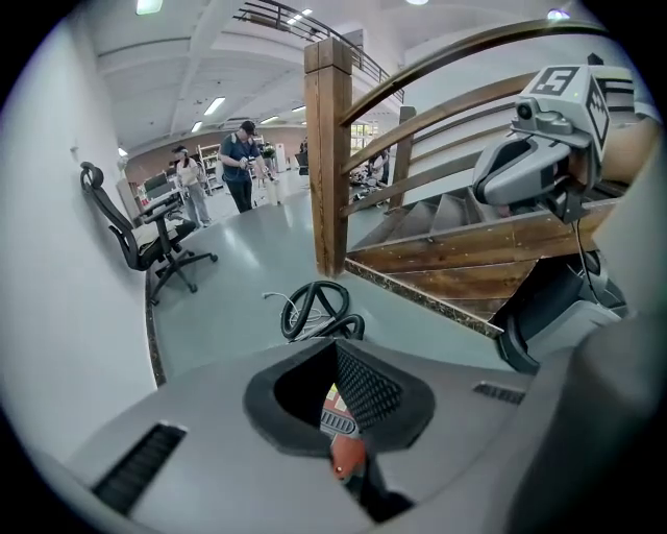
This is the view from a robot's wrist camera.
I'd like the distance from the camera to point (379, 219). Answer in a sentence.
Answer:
The z-distance from the camera to point (379, 219) is 189.8cm.
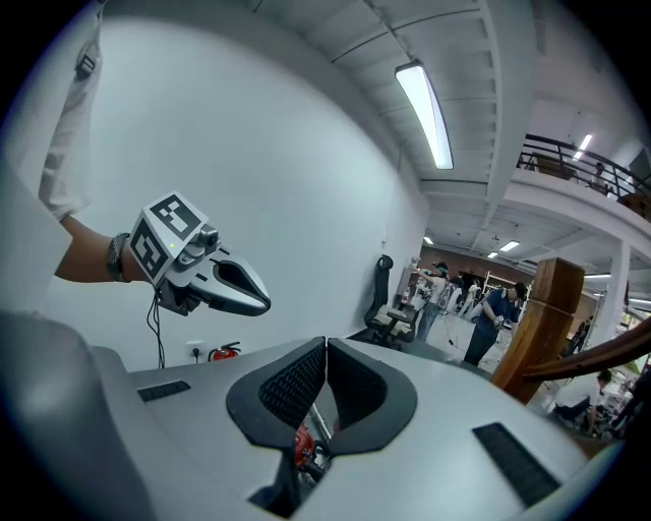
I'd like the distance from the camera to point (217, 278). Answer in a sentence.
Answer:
The z-distance from the camera to point (217, 278) is 17.5cm.
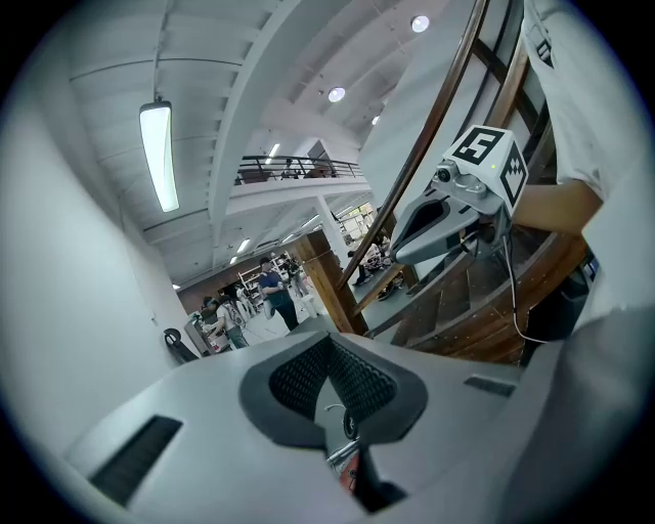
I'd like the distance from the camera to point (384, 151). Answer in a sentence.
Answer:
The z-distance from the camera to point (384, 151) is 158.4cm.
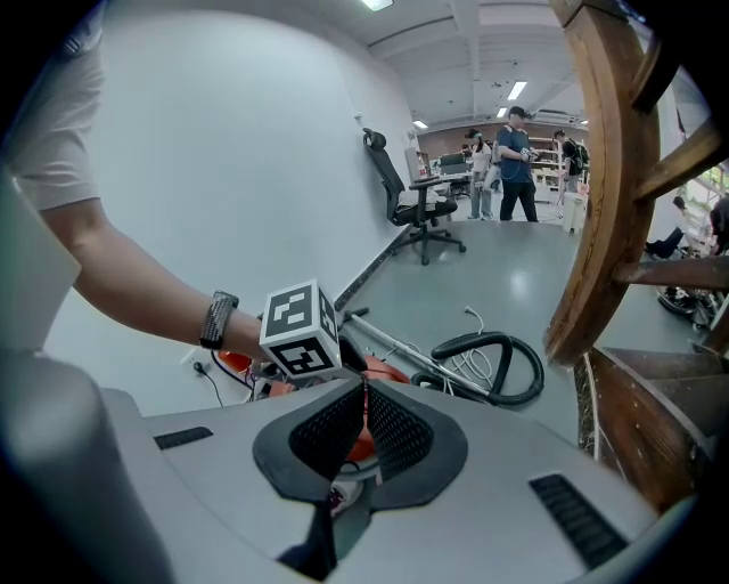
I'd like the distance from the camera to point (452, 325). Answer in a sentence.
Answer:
The z-distance from the camera to point (452, 325) is 83.8cm.
